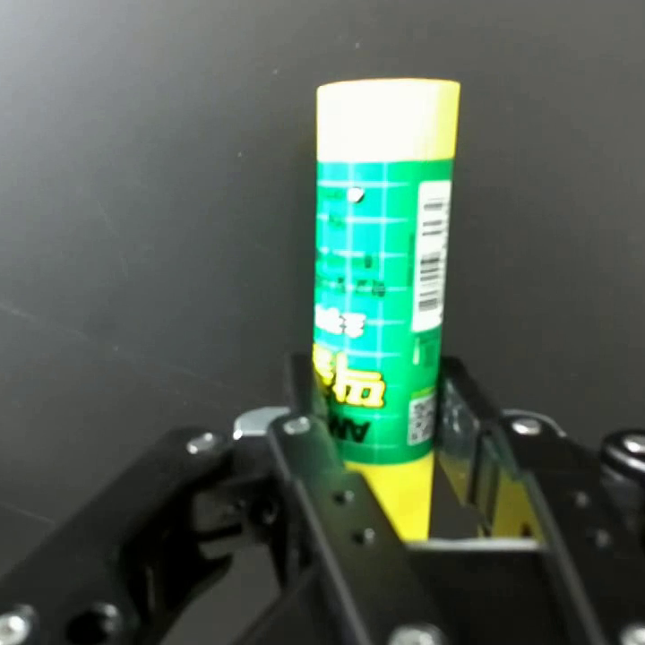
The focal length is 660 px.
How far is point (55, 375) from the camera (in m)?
0.191
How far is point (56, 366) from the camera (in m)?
0.191
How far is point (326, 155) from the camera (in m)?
0.149
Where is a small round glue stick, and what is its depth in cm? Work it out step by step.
Location: (381, 277)
Edges: (314, 304), (443, 311)
Size in pixels = sqrt((443 - 314)^2 + (311 - 304)^2) = 129 px
Real size ≈ 3.0 cm
Distance = focal length * real size / size in pixels = 660 * 3.0 / 129 = 15.3 cm
